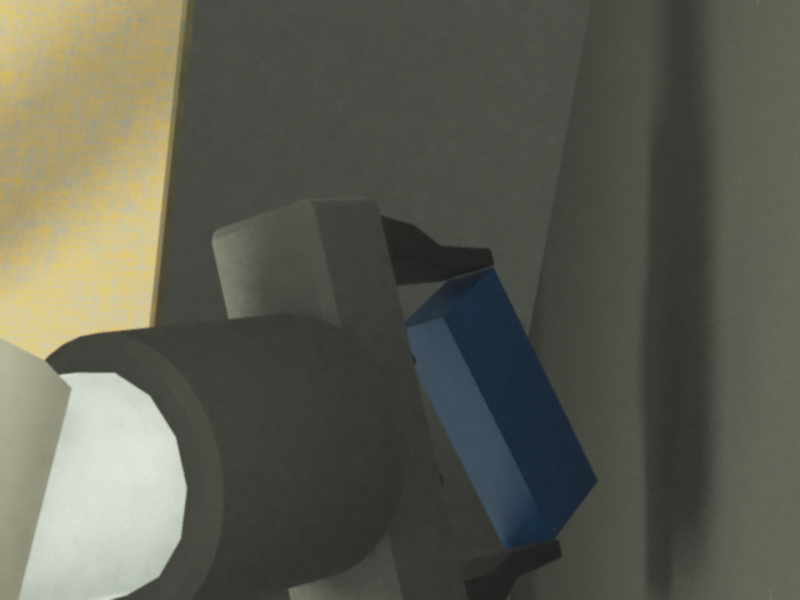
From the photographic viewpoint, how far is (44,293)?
0.92 m

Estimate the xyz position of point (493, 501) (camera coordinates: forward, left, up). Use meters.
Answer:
(0.613, -0.028, -0.061)

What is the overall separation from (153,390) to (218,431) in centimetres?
1.9

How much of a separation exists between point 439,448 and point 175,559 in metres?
1.09

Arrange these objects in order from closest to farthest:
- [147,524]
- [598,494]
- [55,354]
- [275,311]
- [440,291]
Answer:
[147,524]
[55,354]
[275,311]
[440,291]
[598,494]

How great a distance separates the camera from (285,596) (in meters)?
1.51

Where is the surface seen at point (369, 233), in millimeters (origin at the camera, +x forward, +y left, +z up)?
(556, 8, 18)

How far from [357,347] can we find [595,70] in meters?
0.47

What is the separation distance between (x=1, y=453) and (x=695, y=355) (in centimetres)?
23.2

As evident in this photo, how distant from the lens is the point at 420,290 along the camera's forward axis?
5.278 feet

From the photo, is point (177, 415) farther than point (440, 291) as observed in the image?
No

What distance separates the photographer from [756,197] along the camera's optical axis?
481 mm

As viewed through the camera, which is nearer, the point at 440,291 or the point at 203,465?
the point at 203,465

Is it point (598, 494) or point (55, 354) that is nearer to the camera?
point (55, 354)

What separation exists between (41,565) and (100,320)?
0.49 metres

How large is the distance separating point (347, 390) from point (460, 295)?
10.5 centimetres

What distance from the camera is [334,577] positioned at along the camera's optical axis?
1.768 feet

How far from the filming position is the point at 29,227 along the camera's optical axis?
3.053 ft

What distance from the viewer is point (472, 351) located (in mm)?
599

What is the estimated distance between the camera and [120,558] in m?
0.45

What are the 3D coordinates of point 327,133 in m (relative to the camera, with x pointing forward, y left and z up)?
(1.662, 0.060, 0.137)

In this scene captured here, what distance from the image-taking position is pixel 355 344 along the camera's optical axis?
0.52m

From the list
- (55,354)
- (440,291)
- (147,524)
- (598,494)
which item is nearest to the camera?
(147,524)
